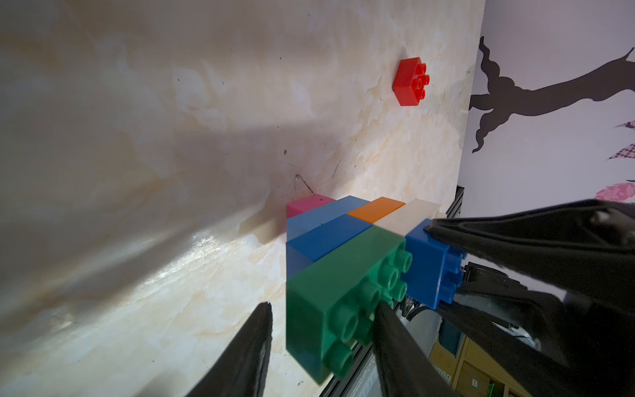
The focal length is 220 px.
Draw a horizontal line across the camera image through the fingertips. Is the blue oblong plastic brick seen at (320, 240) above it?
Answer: yes
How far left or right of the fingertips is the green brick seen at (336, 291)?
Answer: right 0.6 centimetres
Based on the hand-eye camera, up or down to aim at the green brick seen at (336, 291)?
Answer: up
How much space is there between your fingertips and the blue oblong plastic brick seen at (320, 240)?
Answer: 3.1 centimetres
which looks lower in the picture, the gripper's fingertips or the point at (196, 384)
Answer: the point at (196, 384)
